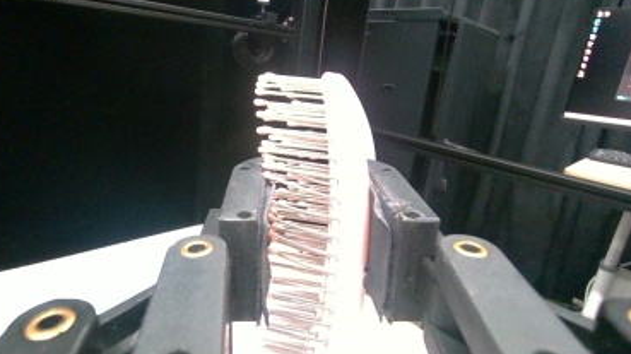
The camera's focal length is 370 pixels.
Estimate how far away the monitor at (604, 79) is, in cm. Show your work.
Physical span ≈ 36.5 cm
Endpoints: (604, 9), (604, 125)
Span in pixels = 125 - 9 = 116 px
Distance = focal length * physical span / span in pixels = 370 * 36.5 / 116 = 116.4 cm
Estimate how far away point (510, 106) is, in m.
1.722
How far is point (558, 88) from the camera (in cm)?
159.4
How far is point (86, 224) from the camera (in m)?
1.094
